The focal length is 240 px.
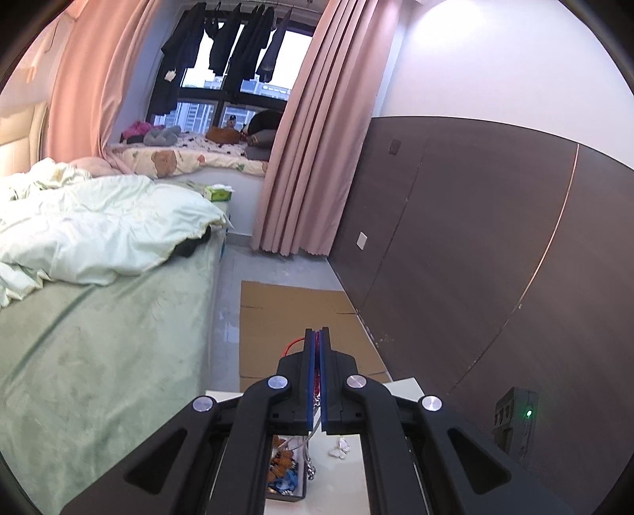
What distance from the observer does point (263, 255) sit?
1807 millimetres

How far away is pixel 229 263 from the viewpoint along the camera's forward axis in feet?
5.189

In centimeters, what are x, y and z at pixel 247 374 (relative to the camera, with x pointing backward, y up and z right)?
(-90.6, -42.1, -28.3)

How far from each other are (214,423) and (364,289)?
142.3cm

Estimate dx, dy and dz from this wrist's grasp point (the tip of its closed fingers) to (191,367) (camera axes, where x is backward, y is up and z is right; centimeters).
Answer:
(-26.2, -14.6, -23.7)

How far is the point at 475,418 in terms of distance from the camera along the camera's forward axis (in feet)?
1.951

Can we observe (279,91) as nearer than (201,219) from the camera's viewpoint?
No

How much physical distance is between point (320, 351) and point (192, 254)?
0.749m

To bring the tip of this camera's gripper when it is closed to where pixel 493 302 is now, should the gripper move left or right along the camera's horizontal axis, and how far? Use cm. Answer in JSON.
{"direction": "right", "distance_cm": 58.8}

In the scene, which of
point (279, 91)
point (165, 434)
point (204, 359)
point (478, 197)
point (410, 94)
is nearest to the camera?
point (165, 434)

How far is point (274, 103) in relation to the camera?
6.715ft

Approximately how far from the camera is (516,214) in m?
0.583

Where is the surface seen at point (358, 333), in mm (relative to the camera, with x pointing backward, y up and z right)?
(-1326, -350, 237)

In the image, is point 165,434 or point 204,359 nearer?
point 165,434

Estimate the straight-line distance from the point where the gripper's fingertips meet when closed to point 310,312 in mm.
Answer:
1260

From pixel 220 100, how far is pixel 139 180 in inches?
66.55

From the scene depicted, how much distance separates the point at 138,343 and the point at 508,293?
998 mm

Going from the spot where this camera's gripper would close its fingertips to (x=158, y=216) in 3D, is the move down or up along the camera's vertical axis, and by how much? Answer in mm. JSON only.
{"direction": "up", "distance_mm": 216}

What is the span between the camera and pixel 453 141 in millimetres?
840

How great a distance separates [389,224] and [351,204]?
1.721 feet

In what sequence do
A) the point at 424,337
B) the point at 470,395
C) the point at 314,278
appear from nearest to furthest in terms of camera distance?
the point at 470,395
the point at 424,337
the point at 314,278

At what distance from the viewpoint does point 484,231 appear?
2.328ft

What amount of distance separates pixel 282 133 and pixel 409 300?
123.7cm

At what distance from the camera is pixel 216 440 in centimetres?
6.0

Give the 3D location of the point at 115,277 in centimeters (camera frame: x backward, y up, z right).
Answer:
(-48.5, -1.7, -53.8)

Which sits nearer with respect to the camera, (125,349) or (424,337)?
(125,349)

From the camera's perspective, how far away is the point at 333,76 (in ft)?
3.946
